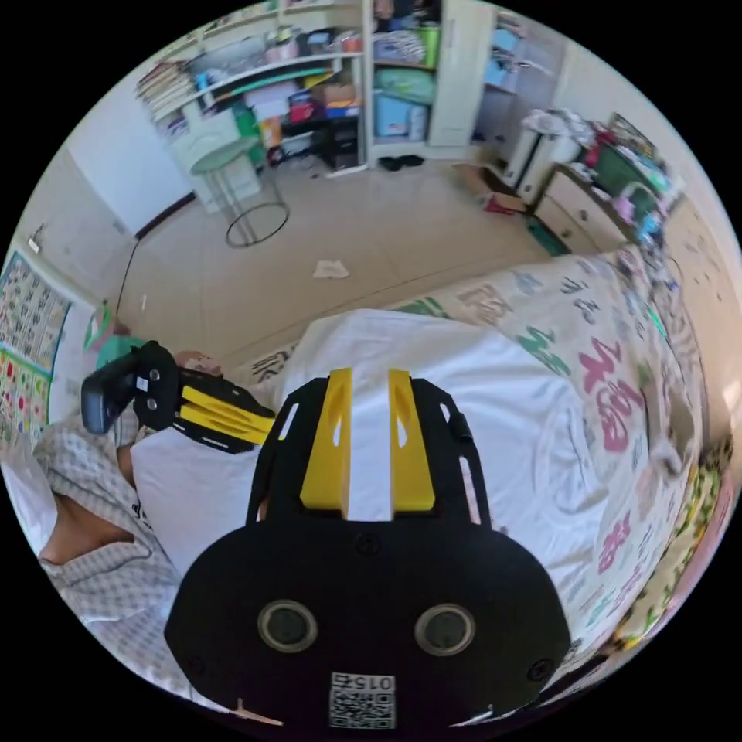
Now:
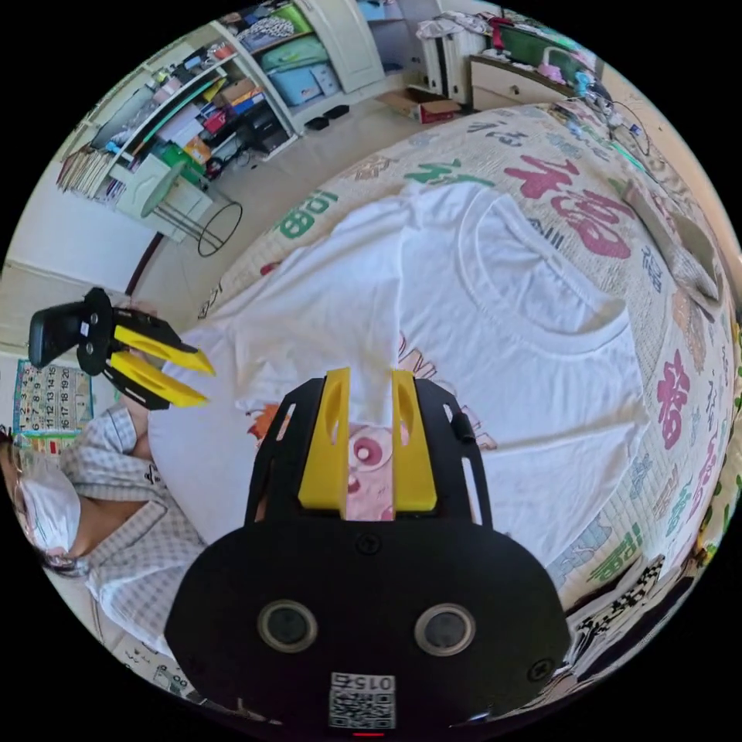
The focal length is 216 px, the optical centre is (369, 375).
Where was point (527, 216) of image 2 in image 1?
[579, 416]
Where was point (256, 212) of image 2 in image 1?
[299, 227]
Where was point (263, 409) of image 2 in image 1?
hidden
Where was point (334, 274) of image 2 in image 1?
hidden
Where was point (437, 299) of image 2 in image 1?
[512, 484]
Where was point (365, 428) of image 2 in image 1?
hidden
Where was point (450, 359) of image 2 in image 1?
[505, 527]
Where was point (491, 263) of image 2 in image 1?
[549, 461]
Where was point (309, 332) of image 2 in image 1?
hidden
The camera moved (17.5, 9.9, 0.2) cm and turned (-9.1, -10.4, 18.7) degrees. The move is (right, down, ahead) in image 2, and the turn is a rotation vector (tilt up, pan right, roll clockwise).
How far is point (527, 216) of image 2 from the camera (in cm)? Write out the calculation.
Same point in image 1: (579, 416)
Lens distortion: too large to triangulate
Depth ≈ 16.8 cm
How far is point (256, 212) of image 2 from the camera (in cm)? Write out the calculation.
Same point in image 1: (299, 227)
Lens distortion: too large to triangulate
Depth ≈ 86.5 cm
